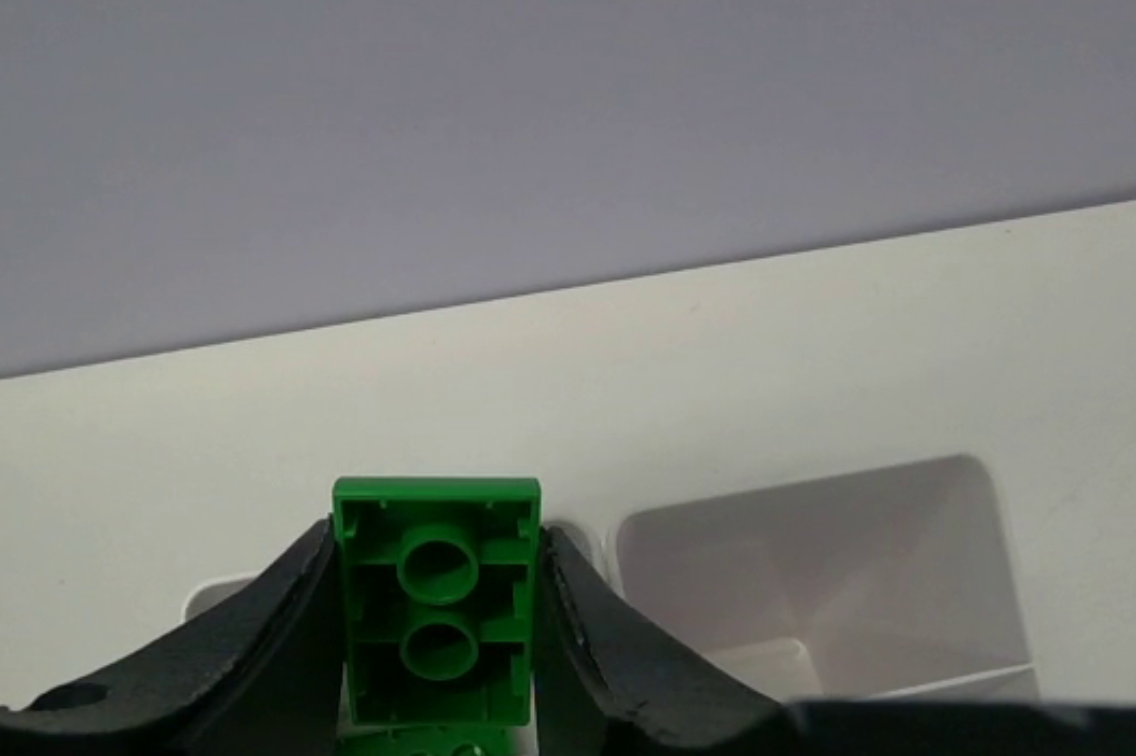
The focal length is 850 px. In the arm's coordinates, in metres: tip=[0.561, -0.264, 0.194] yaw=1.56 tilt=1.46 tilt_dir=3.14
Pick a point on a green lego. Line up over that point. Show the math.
Green lego: at (438, 552)
Spot straight below the gripper: (441, 540)
Error right in the picture ≈ 0.000 m
Error up in the picture ≈ -0.008 m
Picture right, in the arm's axes = (cos(yaw), sin(yaw)) = (cos(1.56), sin(1.56)) = (0.011, 1.000)
Picture up, in the arm's axes = (-sin(yaw), cos(yaw)) = (-1.000, 0.011)
Move = error right · picture right + error up · picture up = 0.000 · (0.011, 1.000) + (-0.008) · (-1.000, 0.011) = (0.008, 0.000) m
Target = tip + move = (0.561, -0.264) + (0.008, 0.000) = (0.569, -0.264) m
Length of the move = √(0.008² + 0.000²) = 0.008 m
Lined up before moving (within 0.02 m)? 0.008 < 0.02, so yes
